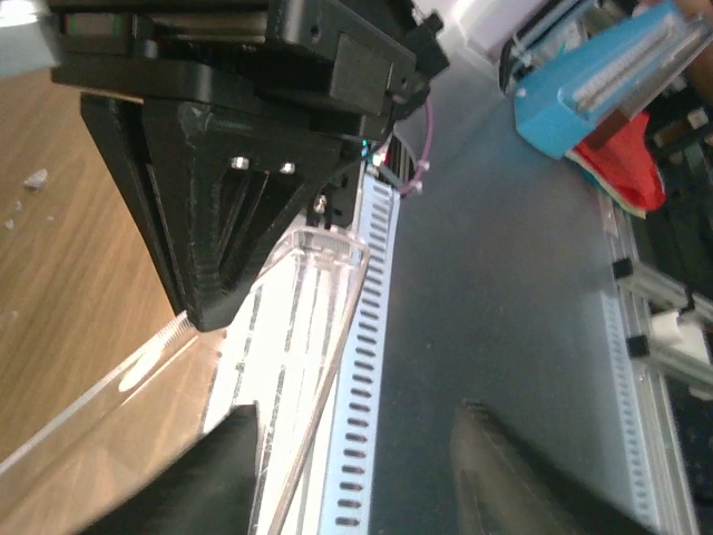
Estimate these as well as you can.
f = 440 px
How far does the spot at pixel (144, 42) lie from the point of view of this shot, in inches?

Approx. 4.3 inches.

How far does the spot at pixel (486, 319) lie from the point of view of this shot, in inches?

Approx. 17.6 inches.

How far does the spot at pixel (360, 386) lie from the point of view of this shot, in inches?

Approx. 13.5 inches.

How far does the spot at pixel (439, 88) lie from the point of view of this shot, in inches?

Approx. 21.8 inches.

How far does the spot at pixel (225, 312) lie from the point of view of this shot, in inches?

Approx. 6.0 inches.

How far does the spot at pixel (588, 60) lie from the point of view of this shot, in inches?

Approx. 21.8 inches.

